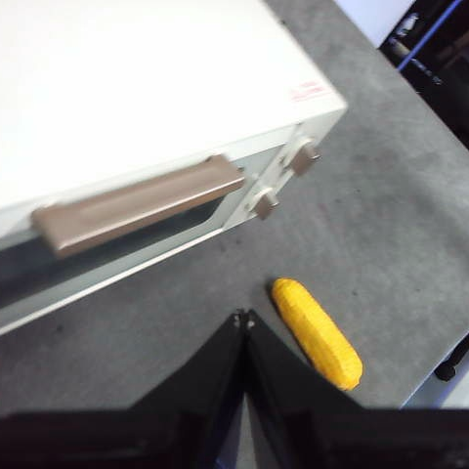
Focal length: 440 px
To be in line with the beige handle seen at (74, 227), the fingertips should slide 9 centimeters left.
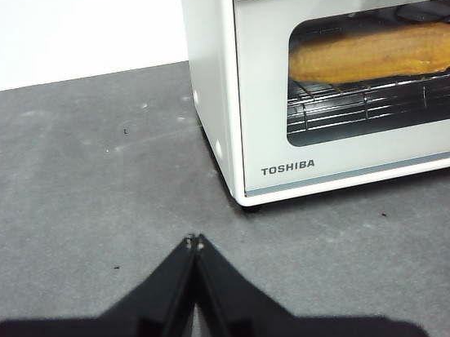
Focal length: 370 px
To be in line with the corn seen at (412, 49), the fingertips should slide 15 centimeters right.
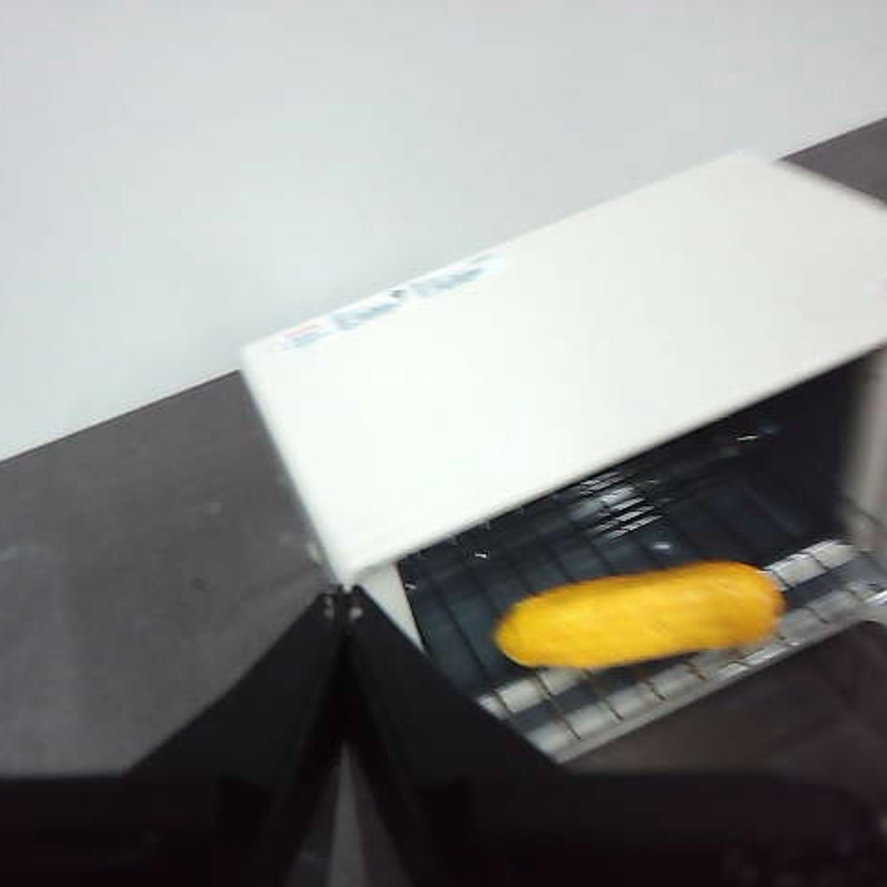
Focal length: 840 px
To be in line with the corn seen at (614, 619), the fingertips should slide 13 centimeters right.
